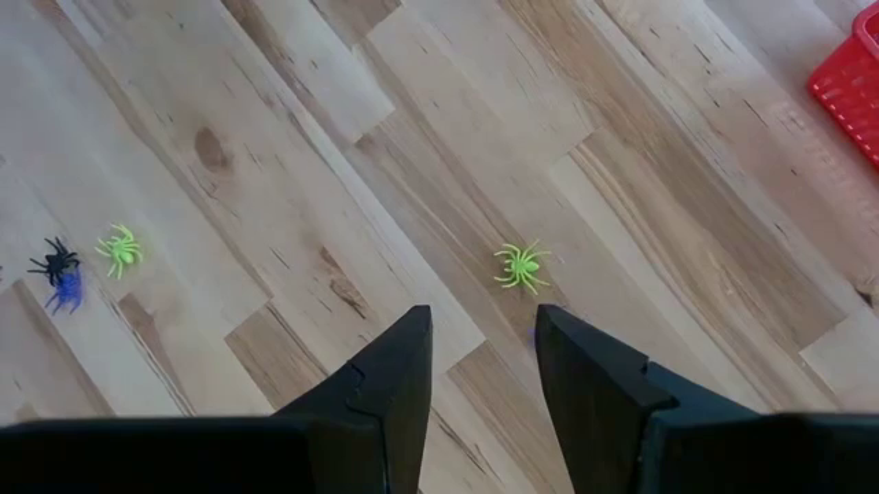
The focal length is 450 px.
Query: Someone facing the camera is told to glance toward the purple spider at (69, 288). With 12 o'clock straight ahead, should they glance nearer 3 o'clock or 9 o'clock?
Result: 3 o'clock
Query: Would a rule saying the gripper must be to the left of the purple spider at (69, 288), in the camera's view, be satisfied?
Result: no
Query: Suppose the image is cut down the middle and the two halves trade places. Would the tiny yellow-green plastic spider at (120, 249) then sit in the left-hand half?
Result: no
Query: Would rotating the camera to the left push the tiny yellow-green plastic spider at (120, 249) further from the centre of view?
Result: no
